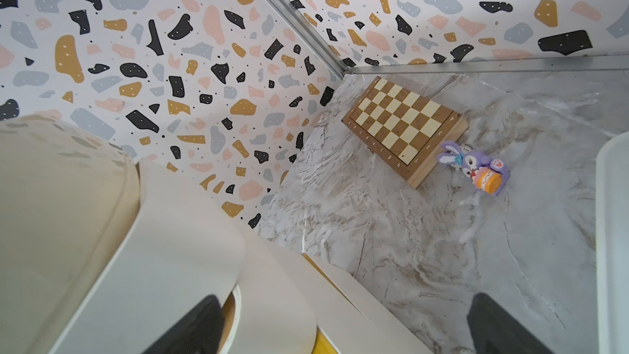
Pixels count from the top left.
The purple toy rabbit at <474, 167> sits on which side of the fingers, left or right?
Answer: right
Camera-to-purple toy rabbit at <474, 167> range? Give it in cm.
Answer: 32.5cm
